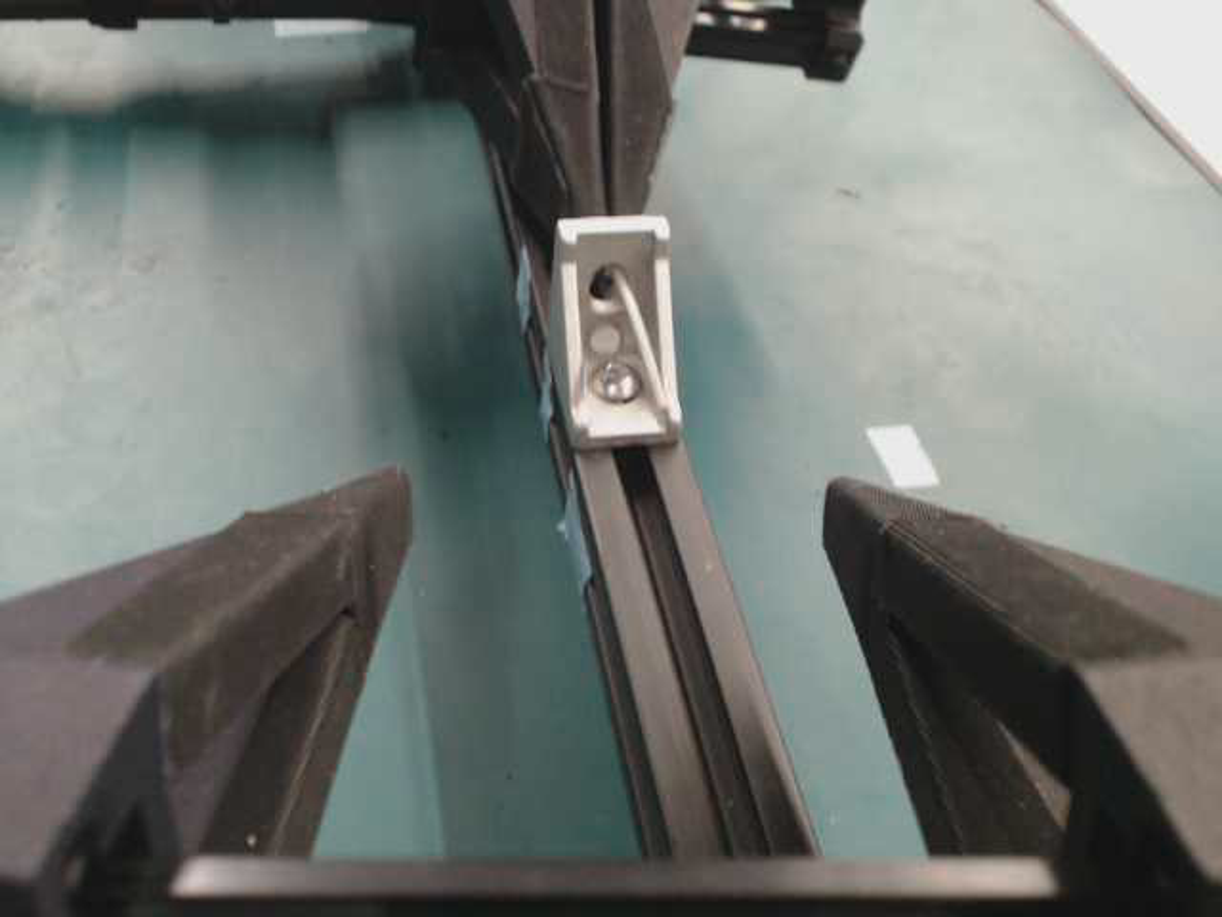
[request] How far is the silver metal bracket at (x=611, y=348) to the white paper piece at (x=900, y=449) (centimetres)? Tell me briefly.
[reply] 8.2 cm or so.
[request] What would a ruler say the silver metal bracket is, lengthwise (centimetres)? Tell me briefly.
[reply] Probably 3.8 cm.
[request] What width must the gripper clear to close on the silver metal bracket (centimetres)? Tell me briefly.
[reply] Something like 2.2 cm.
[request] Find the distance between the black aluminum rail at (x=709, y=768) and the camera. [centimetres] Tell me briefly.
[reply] 16.7 cm.
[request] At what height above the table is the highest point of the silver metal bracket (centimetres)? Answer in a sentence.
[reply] Its top is 6.3 cm up.
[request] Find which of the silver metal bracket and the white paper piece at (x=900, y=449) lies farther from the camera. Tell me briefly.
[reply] Probably the white paper piece.
